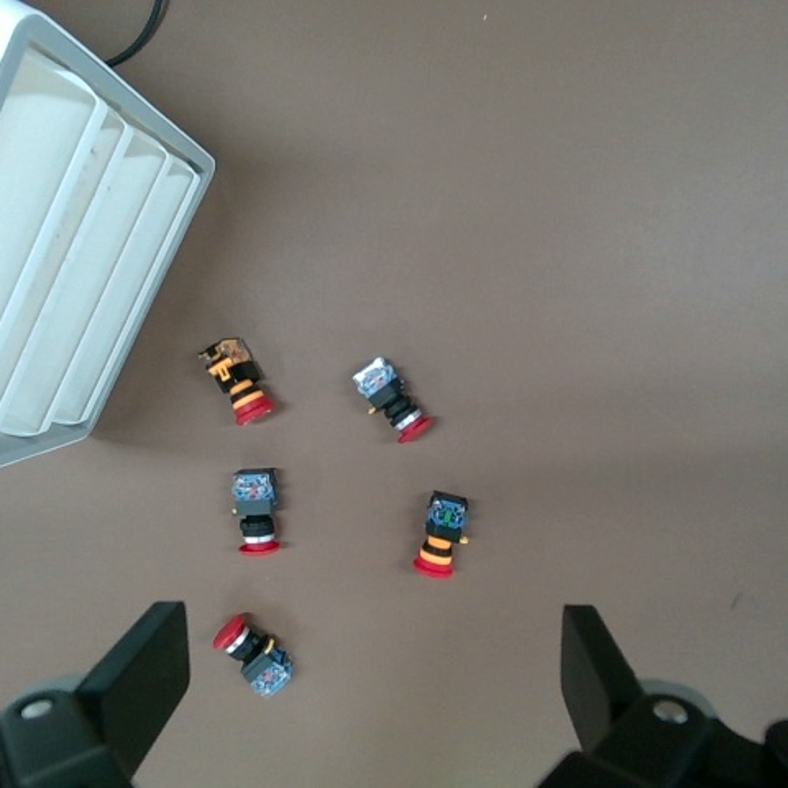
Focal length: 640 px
Query: The red pushbutton: how long?
Result: 0.081 meters
Query: Checking: how far is the red pushbutton from my camera right now?
Result: 0.604 meters
